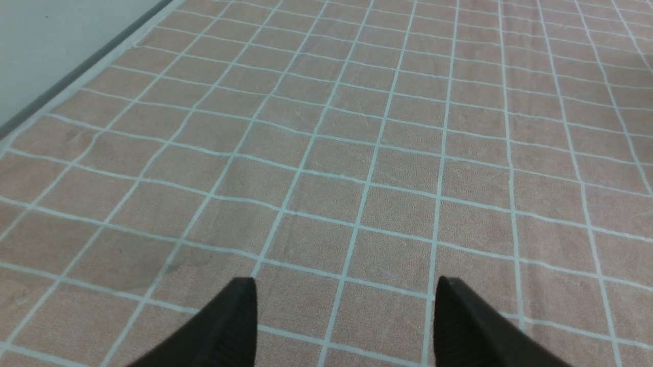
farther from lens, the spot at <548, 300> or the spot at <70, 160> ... the spot at <70, 160>
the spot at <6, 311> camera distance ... 0.21 m
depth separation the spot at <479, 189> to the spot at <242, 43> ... 0.11 m
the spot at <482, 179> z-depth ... 0.30 m
